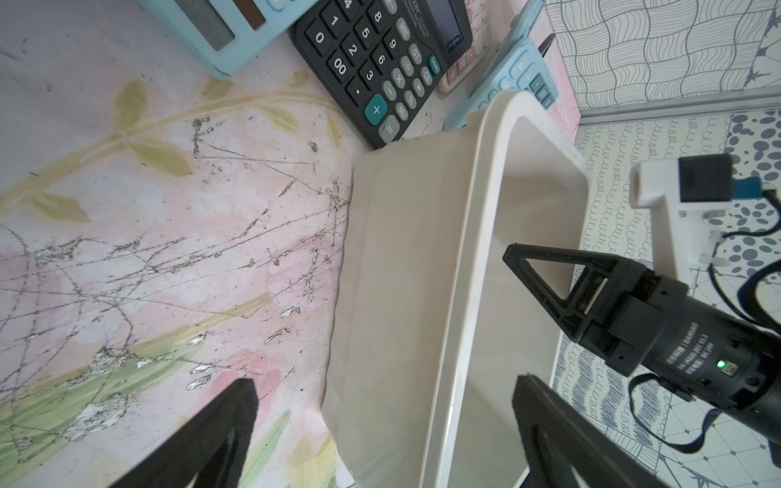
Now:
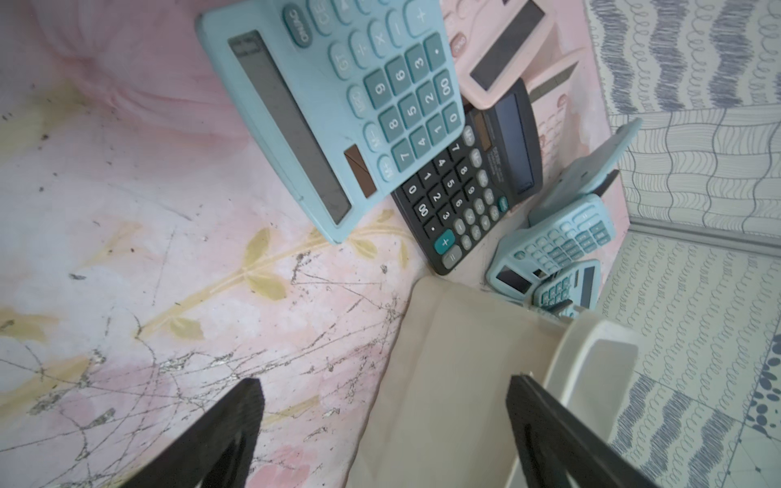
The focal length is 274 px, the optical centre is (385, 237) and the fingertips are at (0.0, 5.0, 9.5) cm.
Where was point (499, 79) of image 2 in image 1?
out of view
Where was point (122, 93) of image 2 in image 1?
out of view
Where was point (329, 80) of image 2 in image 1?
out of view
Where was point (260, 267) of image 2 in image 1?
[143, 133]
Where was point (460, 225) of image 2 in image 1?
[389, 89]
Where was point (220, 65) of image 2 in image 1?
out of view
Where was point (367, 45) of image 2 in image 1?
out of view
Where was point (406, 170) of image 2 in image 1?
[300, 1]
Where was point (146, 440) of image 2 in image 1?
[48, 347]
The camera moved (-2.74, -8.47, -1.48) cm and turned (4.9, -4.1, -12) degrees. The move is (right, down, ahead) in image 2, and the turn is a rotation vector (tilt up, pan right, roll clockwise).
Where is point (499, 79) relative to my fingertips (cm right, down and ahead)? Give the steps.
Match in image 1: out of view, so can't triangulate
Estimated depth ~ 21.8 cm
Right of the camera ~ 9.1 cm
Down from the camera ~ -11.8 cm
Offset = (right, down, depth) - fingertips = (9.1, -11.8, 21.8) - (0.0, 5.0, 9.5) = (9.1, -16.8, 12.3) cm
Is that point where the fingertips would close? no
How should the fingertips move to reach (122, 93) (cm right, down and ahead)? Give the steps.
Match in image 1: out of view, so can't triangulate
Estimated depth ~ 12.7 cm
Right of the camera ~ -12.2 cm
Down from the camera ~ -6.3 cm
Offset = (right, down, depth) - fingertips = (-12.2, -6.3, 12.7) - (0.0, 5.0, 9.5) = (-12.2, -11.3, 3.2) cm
Is that point where the fingertips would close? no
